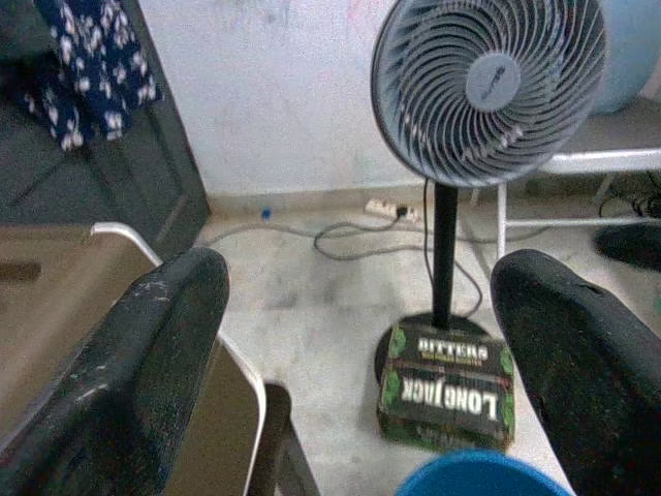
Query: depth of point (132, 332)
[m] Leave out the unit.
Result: 0.06
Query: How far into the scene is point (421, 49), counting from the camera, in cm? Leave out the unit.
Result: 45
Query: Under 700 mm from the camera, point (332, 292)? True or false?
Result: false
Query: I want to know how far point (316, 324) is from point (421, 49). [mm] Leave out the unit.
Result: 750
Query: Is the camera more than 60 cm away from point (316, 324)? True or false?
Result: true
